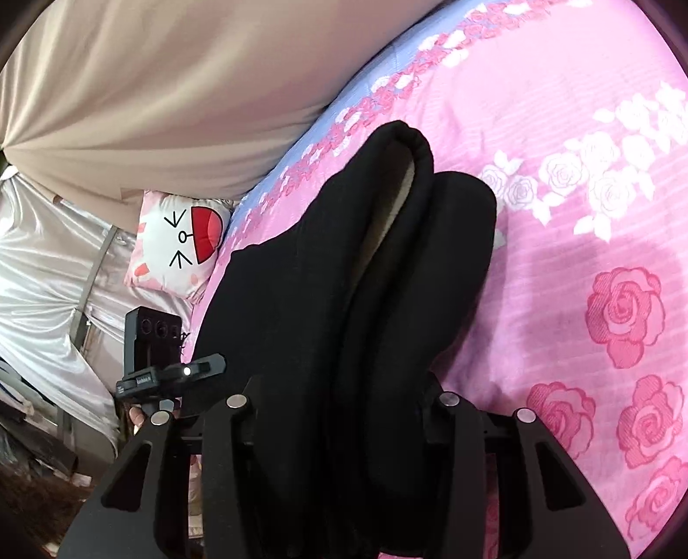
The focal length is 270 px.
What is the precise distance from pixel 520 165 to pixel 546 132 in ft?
0.102

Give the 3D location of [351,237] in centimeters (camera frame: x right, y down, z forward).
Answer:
(0.3, -1.6, 10.1)

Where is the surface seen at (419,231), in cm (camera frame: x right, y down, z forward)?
(3.1, -1.9, 10.5)

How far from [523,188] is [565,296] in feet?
0.202

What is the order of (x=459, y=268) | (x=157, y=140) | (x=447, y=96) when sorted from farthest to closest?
(x=157, y=140), (x=447, y=96), (x=459, y=268)

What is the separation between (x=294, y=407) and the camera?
0.077 m

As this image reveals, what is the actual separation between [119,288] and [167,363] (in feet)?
2.585

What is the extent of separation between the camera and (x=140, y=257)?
72.5 centimetres

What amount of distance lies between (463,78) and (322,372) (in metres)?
0.265

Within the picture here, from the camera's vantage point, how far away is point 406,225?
3.99 inches

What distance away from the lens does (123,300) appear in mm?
744

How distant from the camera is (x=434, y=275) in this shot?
0.099 metres

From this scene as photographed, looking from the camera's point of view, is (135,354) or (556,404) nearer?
(556,404)

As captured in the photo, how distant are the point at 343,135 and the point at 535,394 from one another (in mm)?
376

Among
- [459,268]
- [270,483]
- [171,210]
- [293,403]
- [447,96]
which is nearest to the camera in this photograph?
[270,483]

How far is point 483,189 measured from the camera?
10.8 cm

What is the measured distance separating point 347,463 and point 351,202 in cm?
9.4

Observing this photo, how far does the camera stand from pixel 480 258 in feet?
0.338

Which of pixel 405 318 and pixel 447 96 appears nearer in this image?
pixel 405 318

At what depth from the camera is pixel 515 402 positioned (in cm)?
8.1

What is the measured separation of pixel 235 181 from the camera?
2.224 ft

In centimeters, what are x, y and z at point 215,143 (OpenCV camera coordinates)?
(-29.5, -31.2, 50.5)

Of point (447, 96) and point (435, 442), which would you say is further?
point (447, 96)
